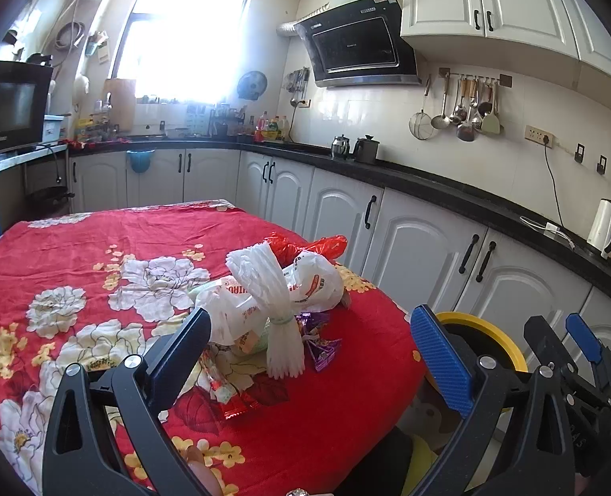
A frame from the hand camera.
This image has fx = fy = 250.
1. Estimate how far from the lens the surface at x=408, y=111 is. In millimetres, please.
1193 millimetres
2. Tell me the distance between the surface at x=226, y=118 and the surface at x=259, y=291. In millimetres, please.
2179 millimetres
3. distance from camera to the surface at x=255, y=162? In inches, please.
59.9 inches
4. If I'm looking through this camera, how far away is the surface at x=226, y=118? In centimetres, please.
189.4 centimetres
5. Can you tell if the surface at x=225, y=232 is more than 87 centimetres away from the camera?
no
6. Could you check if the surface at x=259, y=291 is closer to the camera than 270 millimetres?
yes
